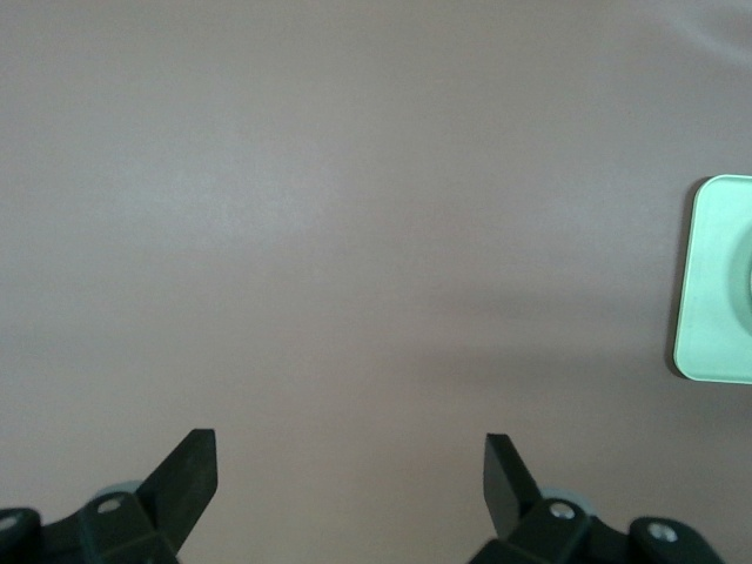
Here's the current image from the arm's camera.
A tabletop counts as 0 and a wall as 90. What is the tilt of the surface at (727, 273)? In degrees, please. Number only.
1
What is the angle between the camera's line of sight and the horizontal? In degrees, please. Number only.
85
